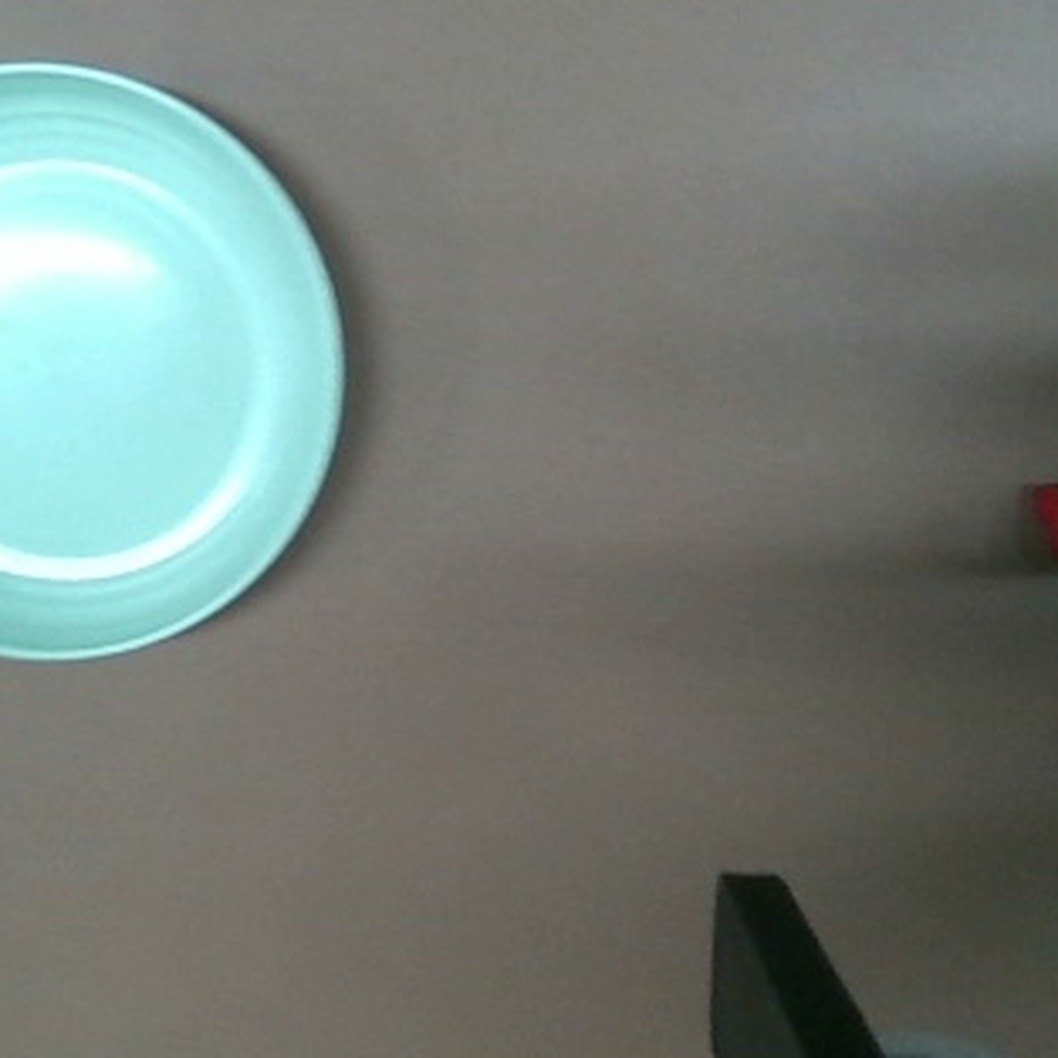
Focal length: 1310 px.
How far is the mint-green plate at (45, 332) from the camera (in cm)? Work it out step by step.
Physical size ≈ 19.8 cm
Opposite edges: (42, 65), (42, 657)
Size in pixels = 657 - 65 = 592 px
Depth = focal length * physical size / size in pixels = 1310 * 19.8 / 592 = 43.8 cm
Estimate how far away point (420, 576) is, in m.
0.47
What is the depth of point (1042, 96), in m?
0.44
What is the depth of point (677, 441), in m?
0.46
